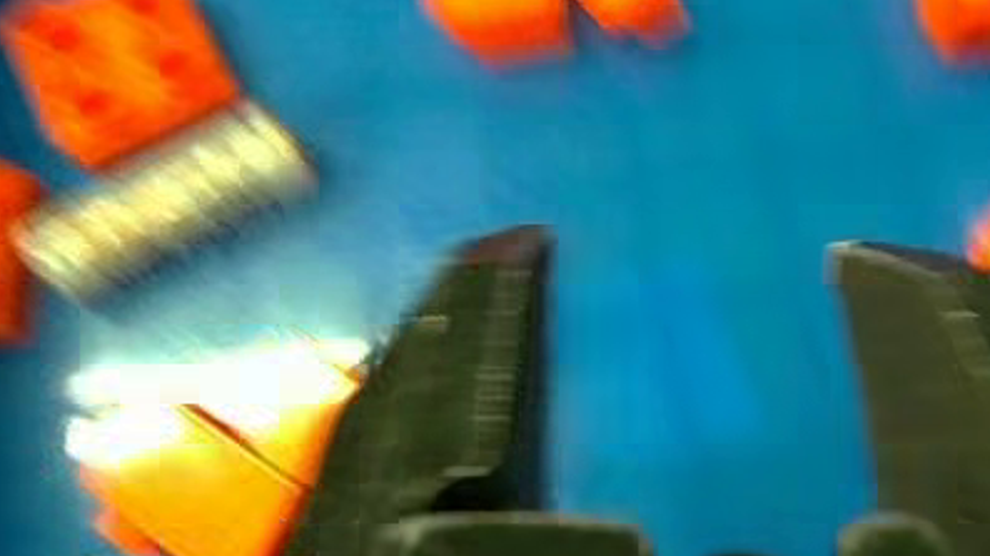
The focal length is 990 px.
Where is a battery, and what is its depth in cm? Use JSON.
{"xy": [165, 195], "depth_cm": 18.0}
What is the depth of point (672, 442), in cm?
17.6
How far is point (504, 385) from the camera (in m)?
0.072
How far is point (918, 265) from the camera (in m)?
0.088
